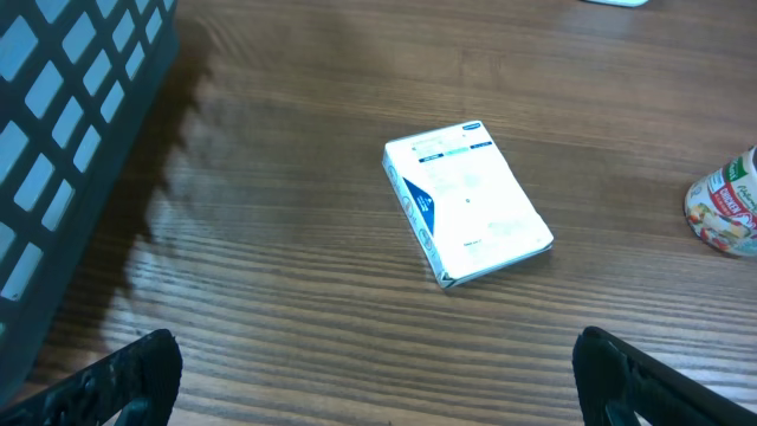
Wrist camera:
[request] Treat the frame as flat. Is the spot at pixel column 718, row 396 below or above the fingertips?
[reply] Below.
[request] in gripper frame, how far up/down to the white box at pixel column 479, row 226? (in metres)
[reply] 0.045 metres down.
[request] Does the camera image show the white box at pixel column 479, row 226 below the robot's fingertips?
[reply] No.
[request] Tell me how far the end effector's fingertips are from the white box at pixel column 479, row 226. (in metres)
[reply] 0.169 metres.
